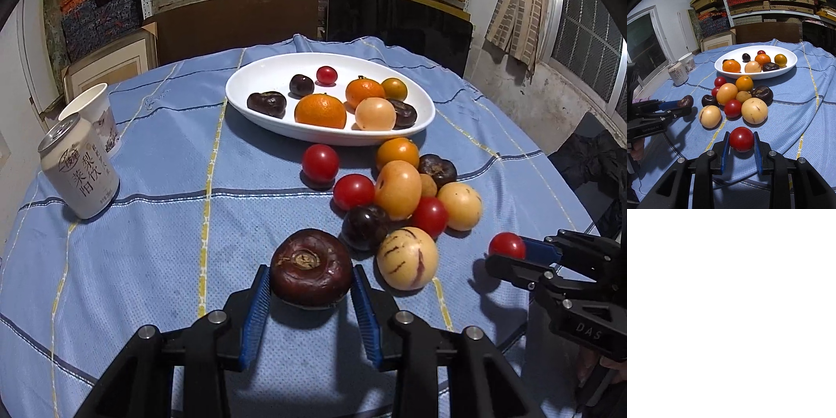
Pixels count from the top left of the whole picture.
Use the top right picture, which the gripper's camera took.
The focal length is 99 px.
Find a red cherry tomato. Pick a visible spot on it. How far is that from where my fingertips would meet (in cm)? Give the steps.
Where the fingertips would meet: pixel (742, 136), depth ≈ 12.9 cm
Red cherry tomato: pixel (741, 139), depth ≈ 10.2 cm
Forward = object depth − fingertip depth = 10.2 − 12.9 = -2.7 cm
Right of the fingertips ≈ -0.2 cm
Down from the fingertips ≈ -0.5 cm
Distance = √(forward² + right² + down²) = √((-2.7)² + (-0.2)² + (-0.5)²) = 2.8 cm
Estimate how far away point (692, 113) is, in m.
0.206
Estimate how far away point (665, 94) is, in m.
0.314
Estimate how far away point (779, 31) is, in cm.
84.7
